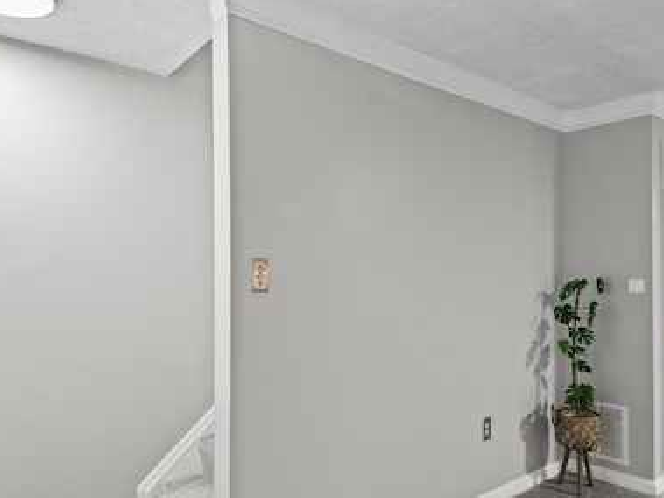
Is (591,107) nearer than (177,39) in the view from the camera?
No

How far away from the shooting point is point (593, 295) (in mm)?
3335

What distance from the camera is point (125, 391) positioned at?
280cm

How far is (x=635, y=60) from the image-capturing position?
2.65 meters

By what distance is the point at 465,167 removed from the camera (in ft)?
9.59

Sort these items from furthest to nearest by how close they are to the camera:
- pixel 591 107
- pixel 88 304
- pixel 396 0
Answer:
pixel 591 107 → pixel 88 304 → pixel 396 0

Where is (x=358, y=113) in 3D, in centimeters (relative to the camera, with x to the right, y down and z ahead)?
(13, -61, 247)

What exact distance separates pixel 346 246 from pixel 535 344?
164 cm

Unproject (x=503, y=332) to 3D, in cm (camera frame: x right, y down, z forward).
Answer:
(101, 49, 307)

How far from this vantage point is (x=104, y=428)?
2.73 metres

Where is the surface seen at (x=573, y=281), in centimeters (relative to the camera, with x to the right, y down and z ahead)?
(152, 21, 326)

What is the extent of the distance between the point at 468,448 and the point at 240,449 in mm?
1396

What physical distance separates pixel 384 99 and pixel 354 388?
1.36 m

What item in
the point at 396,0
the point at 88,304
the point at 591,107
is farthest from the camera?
the point at 591,107

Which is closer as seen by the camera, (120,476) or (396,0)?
(396,0)

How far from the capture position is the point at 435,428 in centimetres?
270

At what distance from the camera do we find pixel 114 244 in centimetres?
280

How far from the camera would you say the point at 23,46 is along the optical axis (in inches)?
102

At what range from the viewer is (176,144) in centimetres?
299

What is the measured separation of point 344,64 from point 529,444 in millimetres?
2477

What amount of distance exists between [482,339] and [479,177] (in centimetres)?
91

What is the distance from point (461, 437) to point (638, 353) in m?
1.25

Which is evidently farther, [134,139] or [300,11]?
[134,139]
